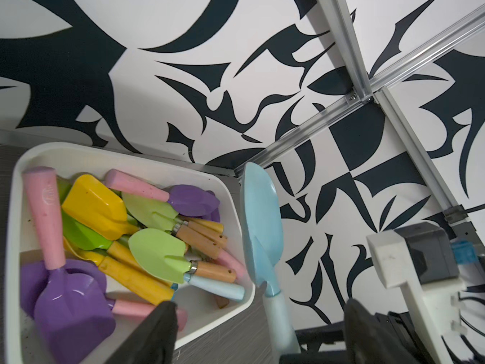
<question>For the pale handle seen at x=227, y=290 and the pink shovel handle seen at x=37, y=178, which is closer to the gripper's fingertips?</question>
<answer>pink shovel handle</answer>
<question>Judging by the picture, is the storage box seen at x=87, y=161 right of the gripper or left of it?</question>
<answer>left</answer>
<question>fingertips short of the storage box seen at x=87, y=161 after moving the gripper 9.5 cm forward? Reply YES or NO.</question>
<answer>YES.</answer>
